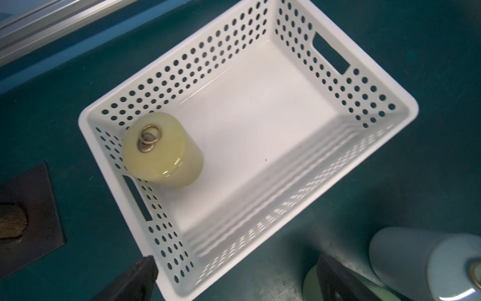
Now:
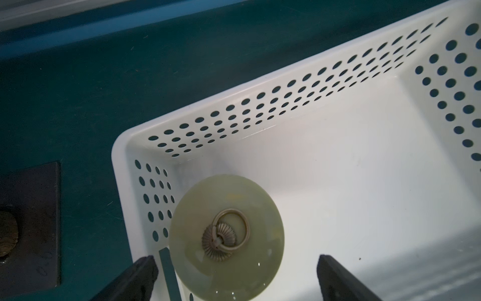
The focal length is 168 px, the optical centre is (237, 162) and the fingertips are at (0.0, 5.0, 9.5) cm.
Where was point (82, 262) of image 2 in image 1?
[79, 223]
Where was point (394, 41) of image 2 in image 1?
[248, 11]
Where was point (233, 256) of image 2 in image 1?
[155, 147]
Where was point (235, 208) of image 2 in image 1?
[152, 124]
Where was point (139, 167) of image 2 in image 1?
[100, 131]
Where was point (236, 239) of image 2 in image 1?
[155, 138]
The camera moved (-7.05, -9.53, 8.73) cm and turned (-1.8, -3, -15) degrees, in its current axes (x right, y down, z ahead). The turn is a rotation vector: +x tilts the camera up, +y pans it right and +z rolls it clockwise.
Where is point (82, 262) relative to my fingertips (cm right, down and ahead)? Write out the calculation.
Match in image 1: (79, 223)
Lens distortion: small
Without the rotation = (79, 223) rotated by (1.8, 3, 15) degrees = (87, 175)
Disparity in y = 175 − 262 = -87 px
Pixels from centre = 175 − 162 = 13 px
Depth = (focal length × move down − pixels from centre × move ahead) / disparity = (168 × (-9.53) − 13 × 8.73) / (-87) = (-1601.04 − 113.49) / (-87) = -1714.53 / (-87) = 19.7 cm
Right of the camera ≈ -18.3 cm
Down from the camera ≈ 11.0 cm
Offset = (right, down, depth) − fingertips = (-18.3, 11.0, 19.7) − (0.0, 5.0, 9.5) = (-18.3, 6.0, 10.2) cm
Between the fingers? no
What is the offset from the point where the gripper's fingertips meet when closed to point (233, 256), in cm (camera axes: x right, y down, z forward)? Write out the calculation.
Match in image 1: (155, 147)
Lens distortion: small
Without the rotation = (155, 147) rotated by (1.8, 3, 15) degrees = (172, 123)
Disparity in y = 123 − 256 = -133 px
Pixels from centre = 123 − 162 = -39 px
Depth = (focal length × move down − pixels from centre × move ahead) / disparity = (168 × (-9.53) − (-39) × 8.73) / (-133) = (-1601.04 − (-340.47)) / (-133) = -1260.57 / (-133) = 9.5 cm
Right of the camera ≈ -0.2 cm
Down from the camera ≈ 4.9 cm
Offset = (right, down, depth) − fingertips = (-0.2, 4.9, 9.5) − (0.0, 5.0, 9.5) = (-0.2, -0.1, 0.0) cm
Between the fingers? yes
